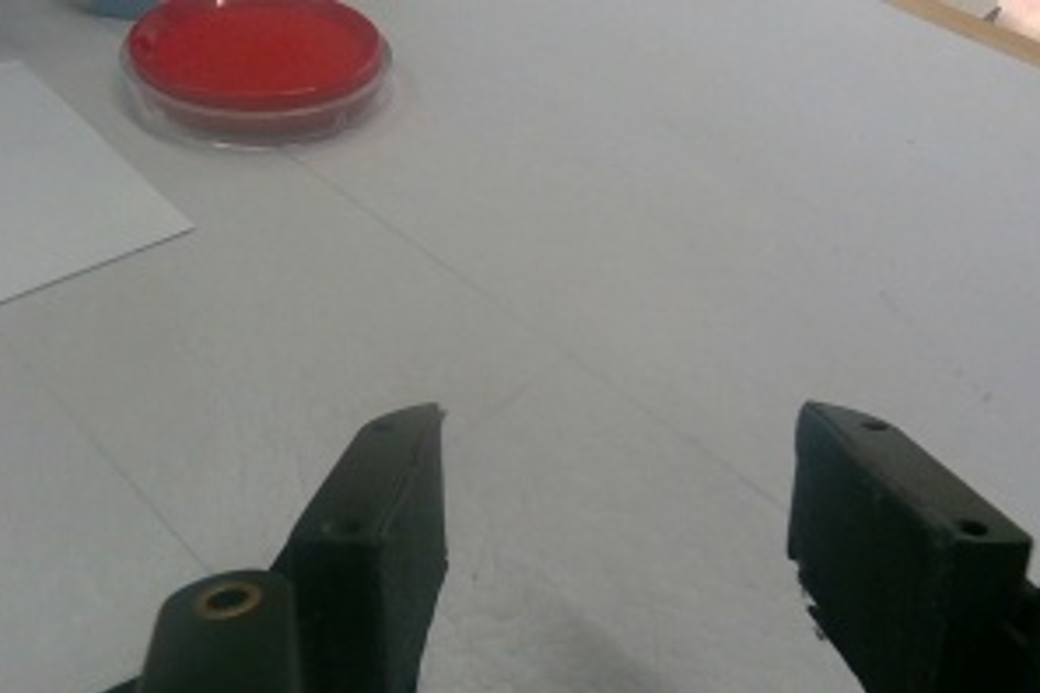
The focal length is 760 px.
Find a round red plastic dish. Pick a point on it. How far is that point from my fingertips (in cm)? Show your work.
Where the fingertips would meet: at (612, 463), depth ≈ 11.2 cm
Round red plastic dish: at (250, 71), depth ≈ 22.8 cm
Forward = object depth - fingertip depth = 22.8 - 11.2 = 11.6 cm
Right of the fingertips ≈ -10.0 cm
Down from the fingertips ≈ -11.1 cm
Straight-line distance = √(forward² + right² + down²) = √(11.6² + (-10.0)² + (-11.1)²) = 18.9 cm
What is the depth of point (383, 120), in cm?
24.3
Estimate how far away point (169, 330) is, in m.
0.17
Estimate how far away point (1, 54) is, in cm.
24.0
